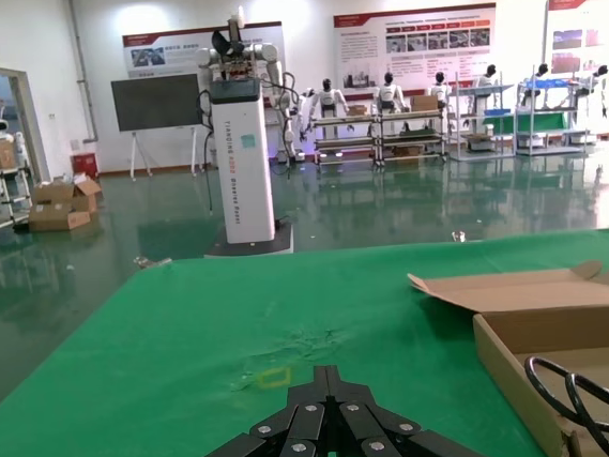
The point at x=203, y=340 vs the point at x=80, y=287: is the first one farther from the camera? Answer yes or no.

no

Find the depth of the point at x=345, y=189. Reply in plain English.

The camera is 4.68 m from the point at x=345, y=189.

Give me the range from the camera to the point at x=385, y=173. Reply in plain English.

It's roughly 5.26 m from the lens.

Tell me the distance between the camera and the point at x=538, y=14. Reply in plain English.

That's 6.21 m.

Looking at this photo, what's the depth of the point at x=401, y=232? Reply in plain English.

Close to 3.32 m.

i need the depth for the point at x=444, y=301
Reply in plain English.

That's 0.62 m.

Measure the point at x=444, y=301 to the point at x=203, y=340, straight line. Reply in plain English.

I'd say 0.35 m.

